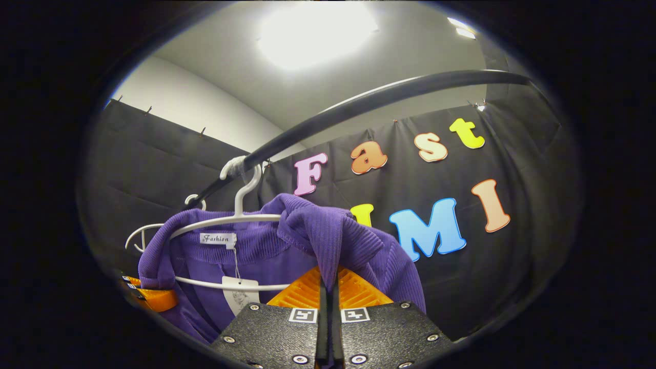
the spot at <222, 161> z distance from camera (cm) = 105.6
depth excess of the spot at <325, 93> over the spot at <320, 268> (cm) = 179.1
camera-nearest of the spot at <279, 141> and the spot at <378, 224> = spot at <279, 141>
